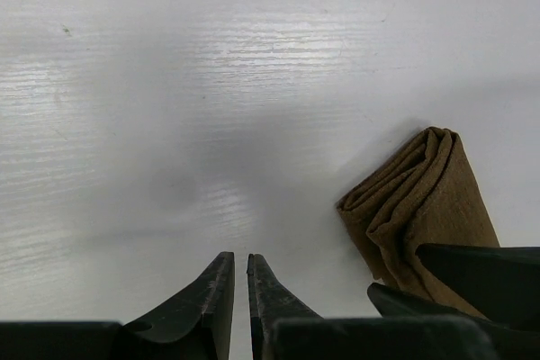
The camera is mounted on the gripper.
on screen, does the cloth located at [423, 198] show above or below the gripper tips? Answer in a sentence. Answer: In the photo, the cloth located at [423, 198] is above the gripper tips.
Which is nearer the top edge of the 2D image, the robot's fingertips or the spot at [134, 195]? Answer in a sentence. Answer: The spot at [134, 195] is closer to the top edge than the robot's fingertips.
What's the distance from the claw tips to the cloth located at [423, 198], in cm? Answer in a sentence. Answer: It measures 12.2 centimeters.
